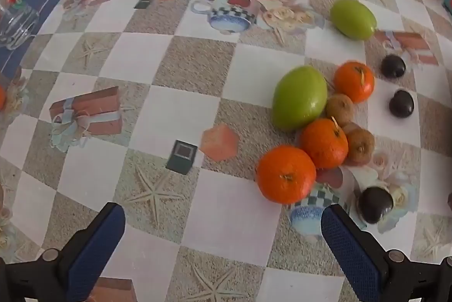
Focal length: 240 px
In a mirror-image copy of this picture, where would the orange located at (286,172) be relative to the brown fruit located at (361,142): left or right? Right
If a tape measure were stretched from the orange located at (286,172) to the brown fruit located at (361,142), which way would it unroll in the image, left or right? Right
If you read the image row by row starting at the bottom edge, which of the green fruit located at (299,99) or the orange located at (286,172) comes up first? The orange
